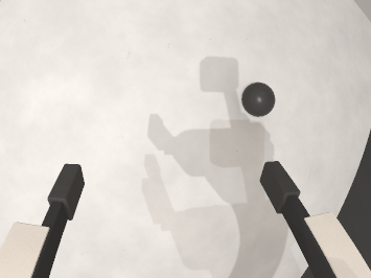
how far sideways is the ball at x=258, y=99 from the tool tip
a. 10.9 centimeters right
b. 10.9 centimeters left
a
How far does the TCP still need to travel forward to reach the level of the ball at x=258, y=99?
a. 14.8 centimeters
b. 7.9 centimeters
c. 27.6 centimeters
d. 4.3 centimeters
a
